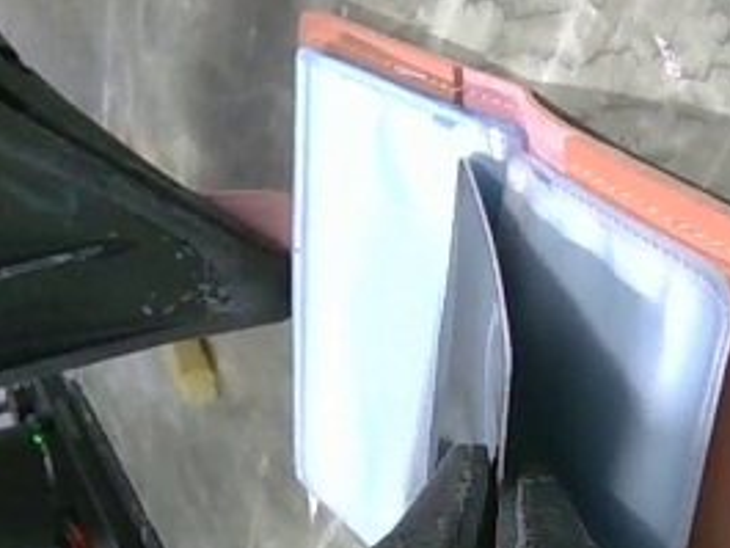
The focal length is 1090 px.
depth of the point at (34, 342)
In millimeters, please. Roughly is fine. Use a full sentence. -> Relative to the camera, the point at (34, 342) sits at a depth of 251 mm.
Let me know the depth of the point at (282, 9). In millimeters, please. Roughly is fine. Use a full sentence. -> In camera coordinates, the point at (282, 9) has a depth of 247 mm.
What's the distance to the point at (483, 315) from the camera position in millimeters? Roughly is fine. Use a full sentence. -> From where the picture was taken, the point at (483, 315) is about 158 mm away.
Tell me the distance from the camera to the point at (155, 458). In millimeters, please. Roughly is fine. Use a full sentence. -> The camera depth at the point at (155, 458) is 407 mm.
Work out how far the point at (34, 342) is from the point at (483, 315). In millimeters, please. Roughly is fine. Use a full sentence. -> Between the point at (34, 342) and the point at (483, 315), the distance is 129 mm.
Give the depth of the point at (205, 81) relative to the camera. In millimeters, please. Roughly is fine. Use a full sentence. -> The range from the camera to the point at (205, 81) is 301 mm.
